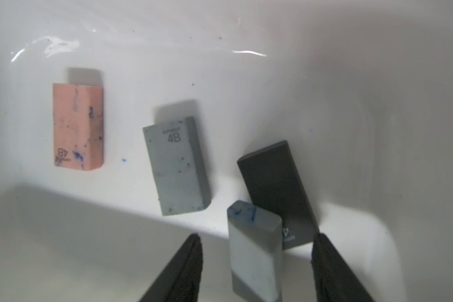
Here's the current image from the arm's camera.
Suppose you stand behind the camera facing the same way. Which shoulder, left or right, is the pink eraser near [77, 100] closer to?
left
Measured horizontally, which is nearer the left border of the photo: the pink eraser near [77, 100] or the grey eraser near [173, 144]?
the pink eraser
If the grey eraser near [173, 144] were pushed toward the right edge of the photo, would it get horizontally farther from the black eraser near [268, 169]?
no
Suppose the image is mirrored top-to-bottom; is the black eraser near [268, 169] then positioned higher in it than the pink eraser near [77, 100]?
yes
